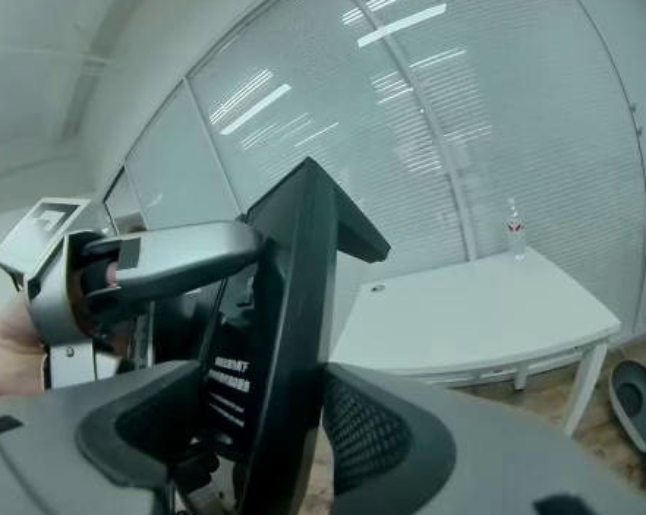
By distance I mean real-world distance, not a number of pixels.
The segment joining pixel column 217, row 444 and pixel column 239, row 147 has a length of 1332 mm.
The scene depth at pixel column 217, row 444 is 87 mm.
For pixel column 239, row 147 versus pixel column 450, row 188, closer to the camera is pixel column 450, row 188.
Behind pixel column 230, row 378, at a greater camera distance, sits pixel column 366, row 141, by 847 mm.
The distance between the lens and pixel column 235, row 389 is 94 mm.
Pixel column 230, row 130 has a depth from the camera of 1098 mm.
